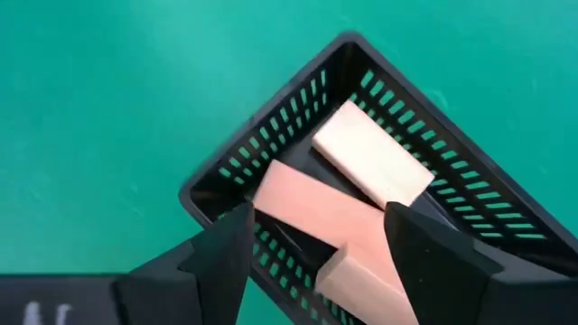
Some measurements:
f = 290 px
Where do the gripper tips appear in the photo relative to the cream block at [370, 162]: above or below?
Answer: Below
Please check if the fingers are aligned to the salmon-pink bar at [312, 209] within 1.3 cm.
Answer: No
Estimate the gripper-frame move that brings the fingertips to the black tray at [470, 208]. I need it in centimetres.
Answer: 8.7 cm right, 2.2 cm down, 4.4 cm forward
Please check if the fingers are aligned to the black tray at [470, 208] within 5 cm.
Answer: No
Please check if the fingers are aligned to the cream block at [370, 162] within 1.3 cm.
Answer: No
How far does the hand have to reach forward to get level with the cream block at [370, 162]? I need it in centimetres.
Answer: 4.7 cm
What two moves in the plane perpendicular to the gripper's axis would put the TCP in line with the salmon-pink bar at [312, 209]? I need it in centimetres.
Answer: 0.2 cm right, 2.4 cm down
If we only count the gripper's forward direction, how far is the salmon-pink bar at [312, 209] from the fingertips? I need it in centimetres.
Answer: 4.6 cm
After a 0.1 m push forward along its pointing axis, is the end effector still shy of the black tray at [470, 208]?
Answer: No
